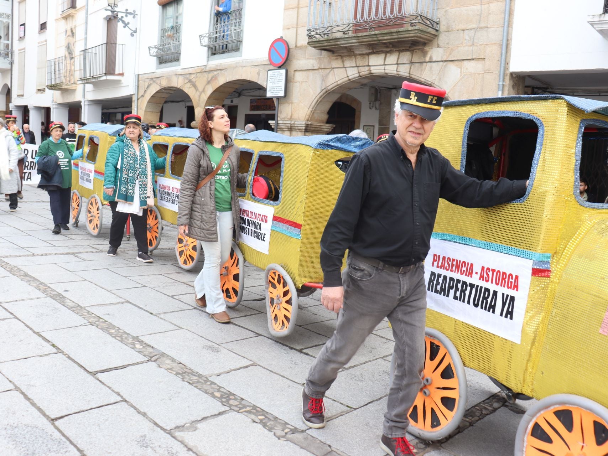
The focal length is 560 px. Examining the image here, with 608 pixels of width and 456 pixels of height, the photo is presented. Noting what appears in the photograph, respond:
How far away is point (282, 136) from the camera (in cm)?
492

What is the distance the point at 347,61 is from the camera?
11.3m

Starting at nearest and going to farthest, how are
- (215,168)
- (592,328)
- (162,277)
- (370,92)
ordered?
(592,328) < (215,168) < (162,277) < (370,92)

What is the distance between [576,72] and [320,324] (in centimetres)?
609

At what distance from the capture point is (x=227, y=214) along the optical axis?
5.09 metres

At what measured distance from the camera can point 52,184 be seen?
28.9 ft

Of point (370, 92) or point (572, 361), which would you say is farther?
point (370, 92)

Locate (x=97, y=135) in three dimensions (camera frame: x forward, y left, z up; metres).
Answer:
(8.69, 3.20, 1.43)

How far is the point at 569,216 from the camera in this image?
8.63ft

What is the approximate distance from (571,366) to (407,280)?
823 millimetres

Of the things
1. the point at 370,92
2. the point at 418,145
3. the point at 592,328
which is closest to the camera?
the point at 592,328

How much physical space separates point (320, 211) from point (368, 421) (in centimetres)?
181

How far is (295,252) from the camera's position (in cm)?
457

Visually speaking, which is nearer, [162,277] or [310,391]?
[310,391]

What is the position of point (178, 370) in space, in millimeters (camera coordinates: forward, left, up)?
(3886, 869, -989)

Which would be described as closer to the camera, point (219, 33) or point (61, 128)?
point (61, 128)

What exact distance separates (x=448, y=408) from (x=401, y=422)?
0.30 meters

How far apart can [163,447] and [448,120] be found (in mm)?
2337

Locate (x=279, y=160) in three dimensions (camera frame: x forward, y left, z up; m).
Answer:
(5.87, 0.26, 0.71)

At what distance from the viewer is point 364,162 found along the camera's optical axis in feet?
8.85

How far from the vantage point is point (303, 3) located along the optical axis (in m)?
12.2

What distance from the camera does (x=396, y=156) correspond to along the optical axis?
2.74 meters

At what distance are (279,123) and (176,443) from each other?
10.5m
